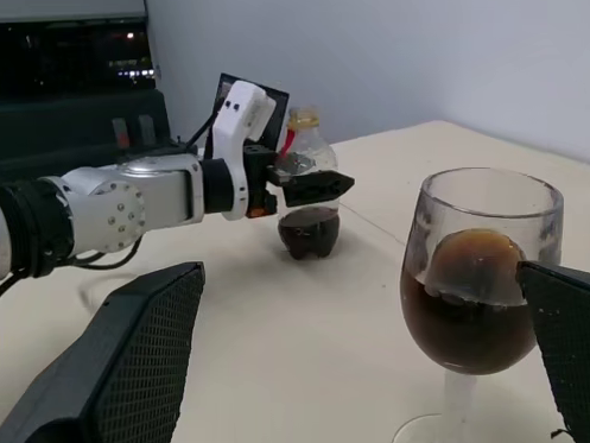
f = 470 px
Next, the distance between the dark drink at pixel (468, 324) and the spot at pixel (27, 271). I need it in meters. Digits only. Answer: 0.278
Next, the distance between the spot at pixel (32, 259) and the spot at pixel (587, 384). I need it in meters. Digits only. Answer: 0.322
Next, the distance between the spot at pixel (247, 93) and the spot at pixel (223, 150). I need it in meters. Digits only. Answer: 0.053
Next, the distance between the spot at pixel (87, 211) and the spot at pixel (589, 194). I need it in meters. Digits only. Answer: 0.595
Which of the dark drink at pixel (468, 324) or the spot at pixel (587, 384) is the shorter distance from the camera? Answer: spot at pixel (587, 384)
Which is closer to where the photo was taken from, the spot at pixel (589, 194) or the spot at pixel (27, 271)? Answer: spot at pixel (27, 271)
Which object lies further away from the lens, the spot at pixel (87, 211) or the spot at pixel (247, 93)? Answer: spot at pixel (247, 93)
